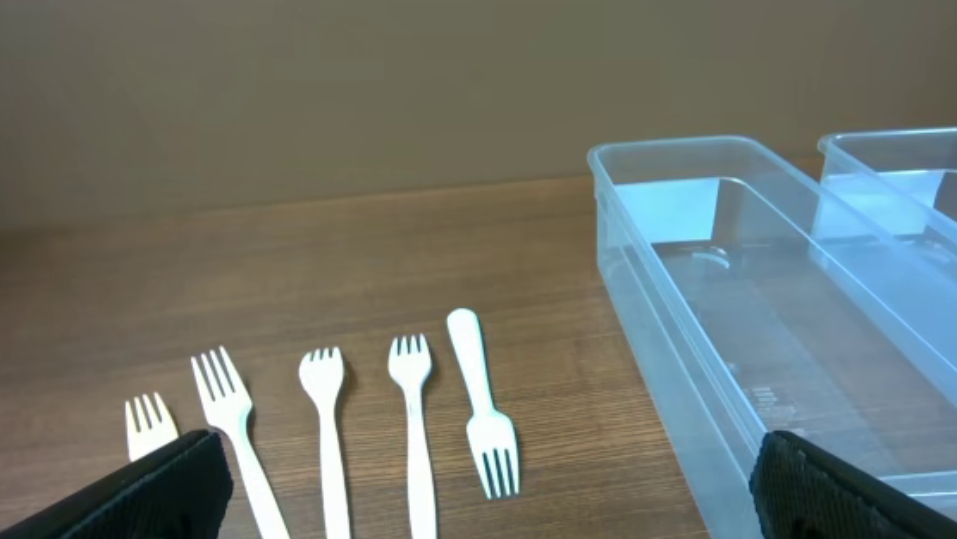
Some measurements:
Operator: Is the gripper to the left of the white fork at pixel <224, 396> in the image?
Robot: no
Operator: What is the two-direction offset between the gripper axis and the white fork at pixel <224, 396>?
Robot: 17.3 centimetres to the left, then 16.4 centimetres down
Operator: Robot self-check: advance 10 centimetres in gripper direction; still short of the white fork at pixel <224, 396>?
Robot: yes
